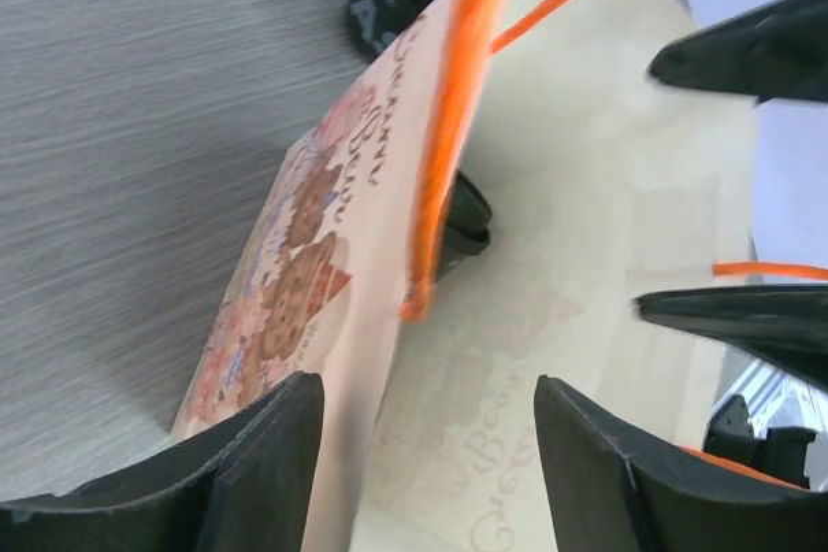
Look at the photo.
Looking at the image, is the paper bag near (612, 176) situated on the gripper's left or right?
Answer:
Right.
